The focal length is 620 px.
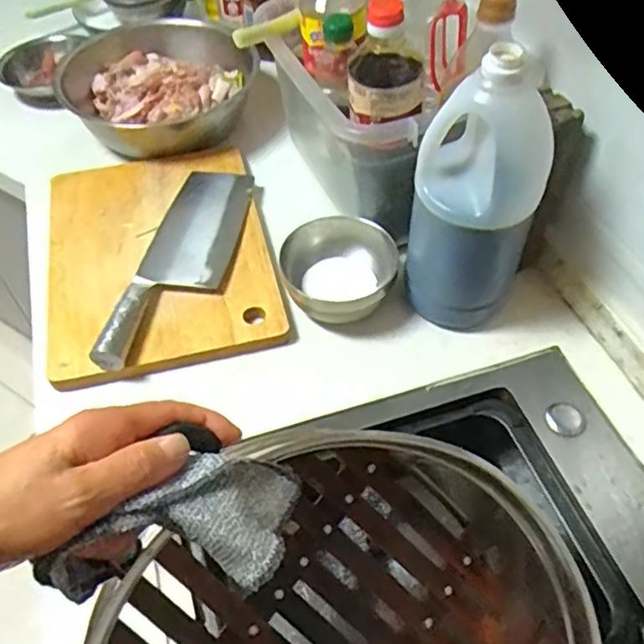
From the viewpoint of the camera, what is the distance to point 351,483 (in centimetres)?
45.9

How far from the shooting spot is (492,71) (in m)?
0.496

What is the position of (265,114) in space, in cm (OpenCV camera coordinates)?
(-8.2, -30.0, 90.1)

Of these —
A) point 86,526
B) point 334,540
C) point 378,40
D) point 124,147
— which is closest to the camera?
point 86,526

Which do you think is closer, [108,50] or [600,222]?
[600,222]

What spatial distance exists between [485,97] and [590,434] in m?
0.334

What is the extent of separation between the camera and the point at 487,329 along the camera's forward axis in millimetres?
680

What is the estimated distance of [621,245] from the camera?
60.9cm

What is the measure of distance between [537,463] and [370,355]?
20.0 centimetres

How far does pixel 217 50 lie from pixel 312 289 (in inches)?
17.91

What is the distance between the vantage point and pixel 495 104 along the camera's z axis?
501 millimetres

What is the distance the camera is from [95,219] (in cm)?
75.9

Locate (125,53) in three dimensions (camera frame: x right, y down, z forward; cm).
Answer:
(-28.9, -39.4, 91.8)

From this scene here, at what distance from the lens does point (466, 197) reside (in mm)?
565

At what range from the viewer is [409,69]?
1.937 feet

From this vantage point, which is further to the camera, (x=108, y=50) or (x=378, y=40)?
(x=108, y=50)

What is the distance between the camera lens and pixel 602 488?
1.898 ft

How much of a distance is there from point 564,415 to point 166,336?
411mm

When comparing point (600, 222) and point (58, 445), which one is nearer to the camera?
point (58, 445)

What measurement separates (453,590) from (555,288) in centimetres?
36.2

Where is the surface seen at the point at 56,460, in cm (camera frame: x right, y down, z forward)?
(-12.5, 6.5, 29.4)

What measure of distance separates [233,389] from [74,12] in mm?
692

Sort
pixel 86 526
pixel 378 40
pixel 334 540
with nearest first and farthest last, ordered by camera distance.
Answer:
1. pixel 86 526
2. pixel 334 540
3. pixel 378 40
